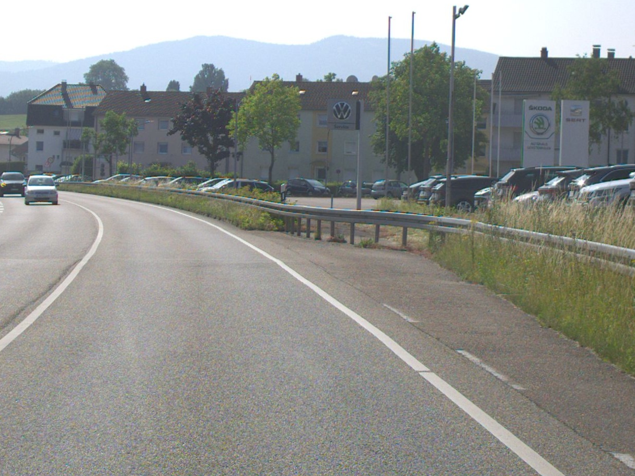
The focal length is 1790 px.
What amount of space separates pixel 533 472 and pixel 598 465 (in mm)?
473

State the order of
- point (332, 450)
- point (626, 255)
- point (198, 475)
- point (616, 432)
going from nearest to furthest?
point (198, 475) → point (332, 450) → point (616, 432) → point (626, 255)

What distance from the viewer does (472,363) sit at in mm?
15370

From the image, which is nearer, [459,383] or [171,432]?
[171,432]

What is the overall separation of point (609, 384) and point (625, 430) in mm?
2817

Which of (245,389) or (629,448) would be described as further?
(245,389)

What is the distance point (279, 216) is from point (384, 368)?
37.8 m

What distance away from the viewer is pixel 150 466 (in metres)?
9.57

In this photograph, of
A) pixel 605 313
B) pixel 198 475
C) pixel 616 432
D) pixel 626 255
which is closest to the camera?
pixel 198 475

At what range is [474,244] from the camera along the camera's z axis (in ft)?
111

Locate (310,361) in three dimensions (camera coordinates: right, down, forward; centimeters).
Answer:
(-6, 105, 1533)

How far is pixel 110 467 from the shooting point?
31.4 ft

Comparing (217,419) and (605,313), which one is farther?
(605,313)

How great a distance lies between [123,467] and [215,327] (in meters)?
9.15

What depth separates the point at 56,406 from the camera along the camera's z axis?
1212cm

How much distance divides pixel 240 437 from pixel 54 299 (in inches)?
483

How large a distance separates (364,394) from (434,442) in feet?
7.83

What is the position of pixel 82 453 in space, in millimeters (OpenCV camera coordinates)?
(-1310, 1198, 9999)

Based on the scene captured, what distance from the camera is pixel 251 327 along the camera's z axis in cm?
1869

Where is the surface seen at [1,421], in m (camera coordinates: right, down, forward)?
(-2.00, 1.15, 11.30)

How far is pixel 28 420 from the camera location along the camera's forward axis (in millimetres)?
11418

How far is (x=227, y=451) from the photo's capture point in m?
10.1

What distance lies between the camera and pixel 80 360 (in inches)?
596
